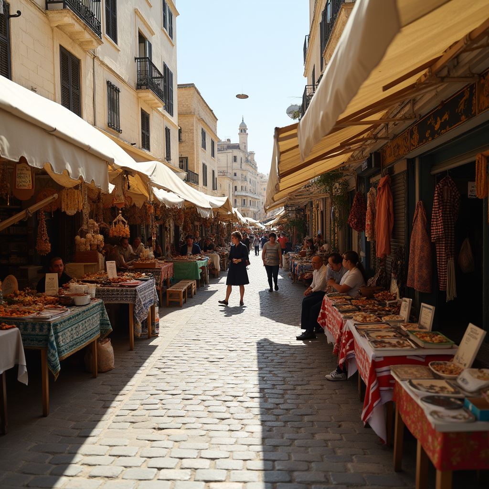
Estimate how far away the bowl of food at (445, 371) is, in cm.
312.1
